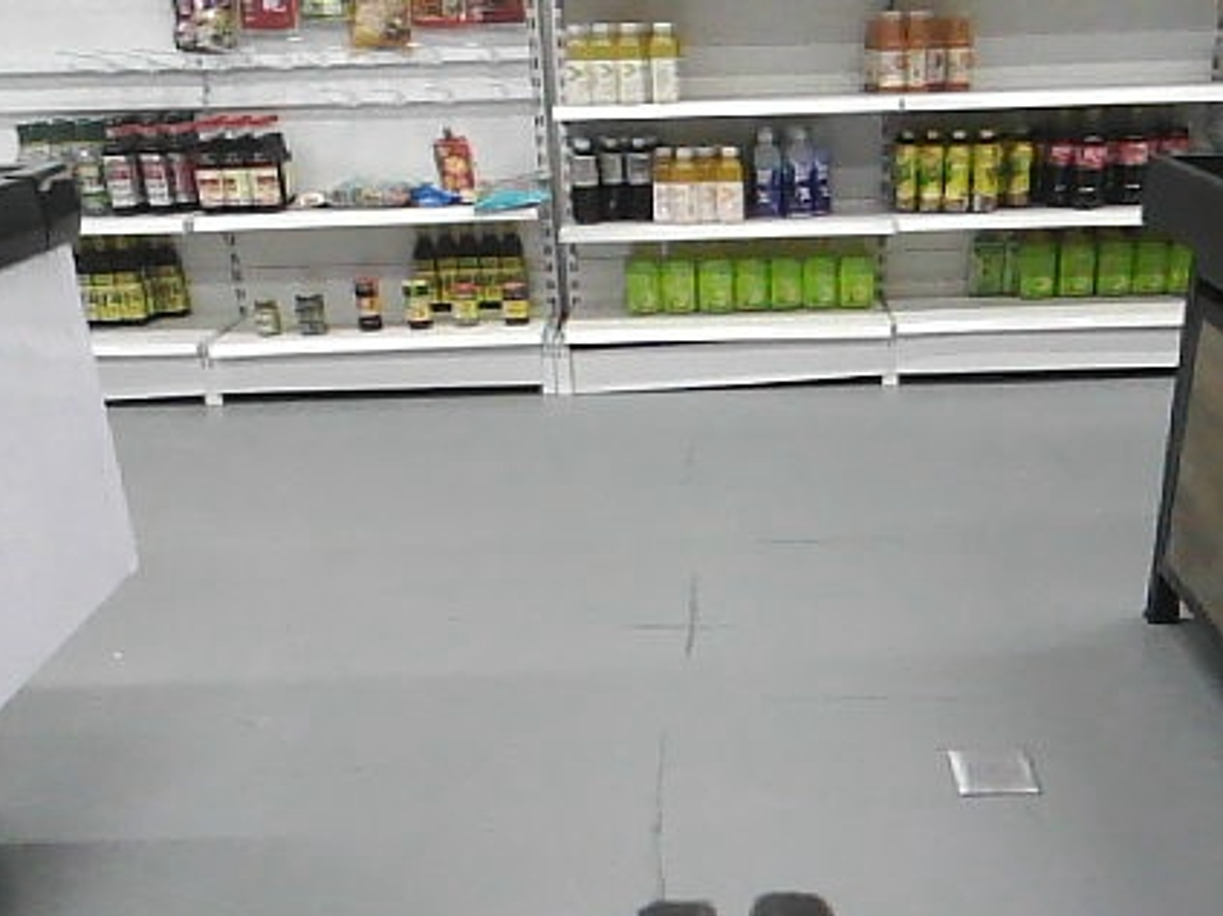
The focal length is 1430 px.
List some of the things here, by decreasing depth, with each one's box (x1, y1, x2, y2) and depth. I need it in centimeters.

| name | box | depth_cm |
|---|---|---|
| green bottle | [1018, 231, 1058, 301] | 404.0 |
| green bottle | [1058, 231, 1099, 298] | 403.9 |
| green bottle | [838, 251, 876, 309] | 401.4 |
| green bottle | [734, 254, 772, 312] | 401.0 |
| green bottle | [769, 251, 804, 312] | 400.8 |
| green bottle | [662, 254, 697, 315] | 400.3 |
| green bottle | [625, 251, 662, 315] | 400.1 |
| green bottle | [697, 249, 734, 315] | 400.1 |
| green bottle | [804, 246, 838, 312] | 399.9 |
| small jar | [451, 280, 480, 327] | 396.7 |
| white store shelf | [561, 309, 893, 347] | 393.7 |
| yellow bottle | [648, 23, 679, 104] | 366.9 |

